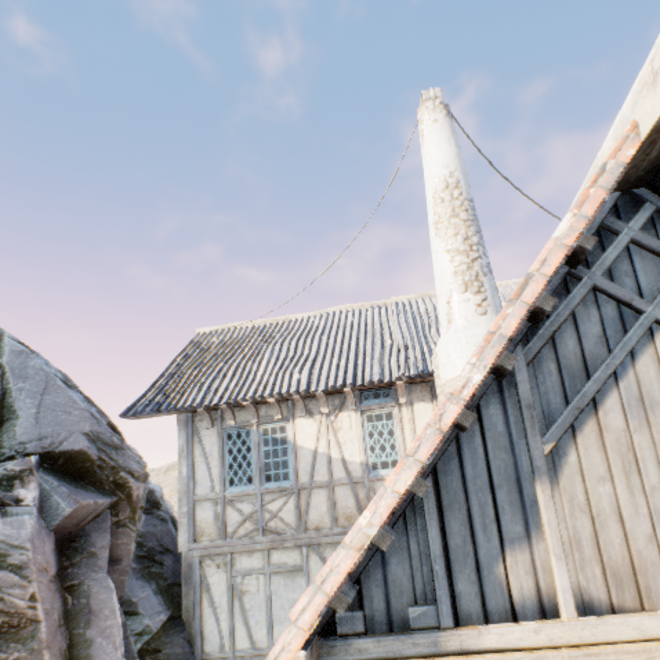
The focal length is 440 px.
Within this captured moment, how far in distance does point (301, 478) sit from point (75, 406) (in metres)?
4.28

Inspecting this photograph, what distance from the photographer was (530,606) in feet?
7.11

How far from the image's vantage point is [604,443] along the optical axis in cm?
235

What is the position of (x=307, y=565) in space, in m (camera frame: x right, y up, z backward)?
(-0.43, -4.61, -8.27)

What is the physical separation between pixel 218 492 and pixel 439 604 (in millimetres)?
7713

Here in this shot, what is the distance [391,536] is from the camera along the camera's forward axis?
7.08ft

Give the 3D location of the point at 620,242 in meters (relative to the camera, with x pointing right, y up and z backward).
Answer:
(1.80, 0.53, -2.66)

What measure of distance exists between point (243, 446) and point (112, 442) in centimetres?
306

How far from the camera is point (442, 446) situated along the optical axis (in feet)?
8.16

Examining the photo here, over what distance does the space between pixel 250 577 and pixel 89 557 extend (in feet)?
11.8

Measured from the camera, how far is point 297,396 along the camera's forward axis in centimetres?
895

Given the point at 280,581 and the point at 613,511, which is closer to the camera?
the point at 613,511

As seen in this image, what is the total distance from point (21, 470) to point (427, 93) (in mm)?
10306

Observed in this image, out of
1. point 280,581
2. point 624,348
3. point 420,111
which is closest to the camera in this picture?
point 624,348

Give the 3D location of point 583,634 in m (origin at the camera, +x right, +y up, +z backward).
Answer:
(1.30, -1.57, -2.04)

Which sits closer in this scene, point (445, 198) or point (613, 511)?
point (613, 511)

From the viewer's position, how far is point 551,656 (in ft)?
6.62

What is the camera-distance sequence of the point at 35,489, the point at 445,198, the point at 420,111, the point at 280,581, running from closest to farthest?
1. the point at 35,489
2. the point at 280,581
3. the point at 445,198
4. the point at 420,111

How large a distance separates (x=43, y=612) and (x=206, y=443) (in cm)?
499

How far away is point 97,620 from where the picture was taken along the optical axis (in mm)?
5349

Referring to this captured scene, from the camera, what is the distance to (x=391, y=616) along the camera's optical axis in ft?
7.52

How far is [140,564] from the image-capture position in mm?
8459

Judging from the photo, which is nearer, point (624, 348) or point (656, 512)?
point (656, 512)
